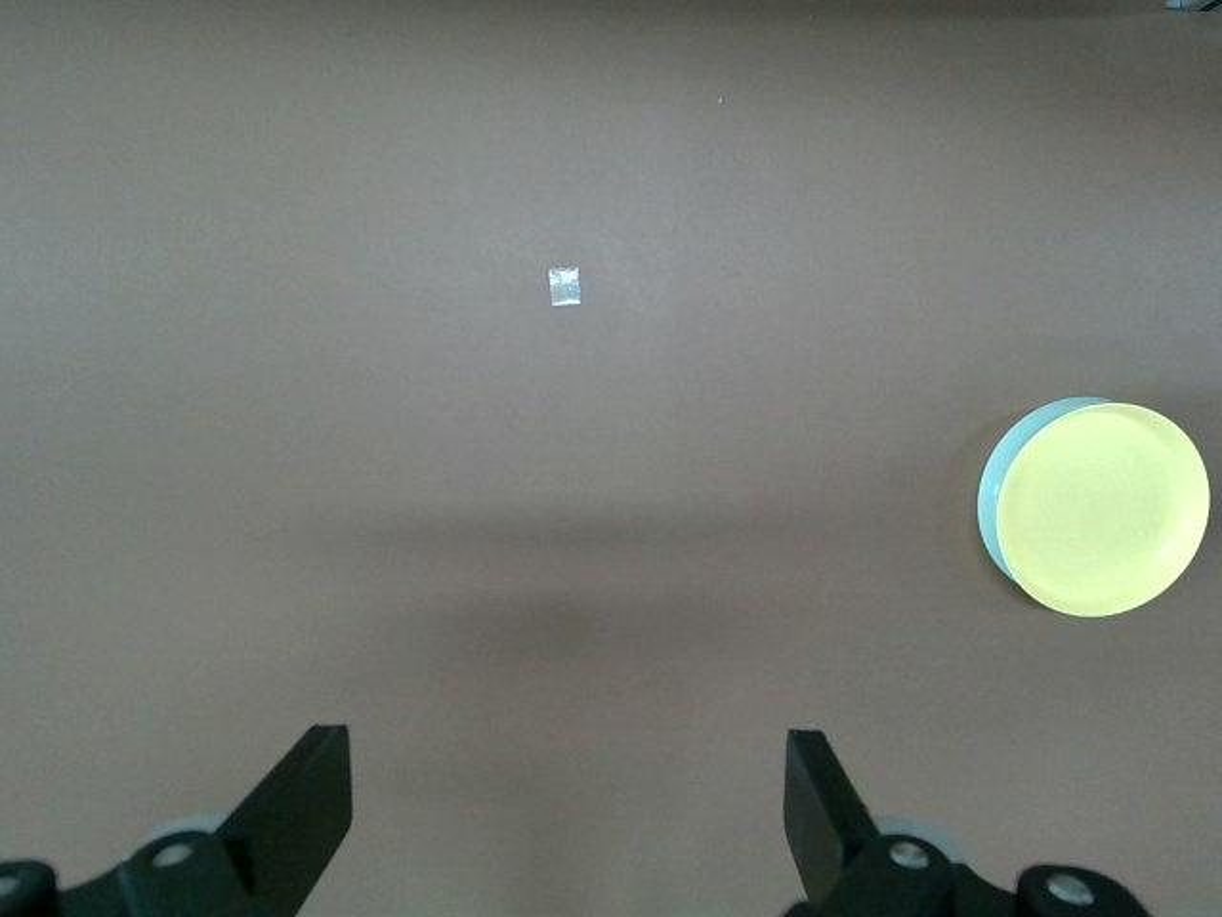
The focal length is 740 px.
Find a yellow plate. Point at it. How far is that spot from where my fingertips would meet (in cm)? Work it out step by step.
Where the fingertips would meet: at (570, 746), depth ≈ 16.4 cm
Yellow plate: at (1104, 495), depth ≈ 62.8 cm
Ahead = object depth − fingertip depth = 62.8 − 16.4 = 46.4 cm
Right of the fingertips ≈ 42.7 cm
Down from the fingertips ≈ -3.7 cm
Straight-line distance = √(ahead² + right² + down²) = √(46.4² + 42.7² + (-3.7)²) = 63.2 cm
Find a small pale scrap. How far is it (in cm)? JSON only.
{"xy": [566, 281], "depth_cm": 61.2}
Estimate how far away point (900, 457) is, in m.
0.644
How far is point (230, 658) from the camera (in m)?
0.645
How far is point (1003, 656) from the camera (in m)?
0.672
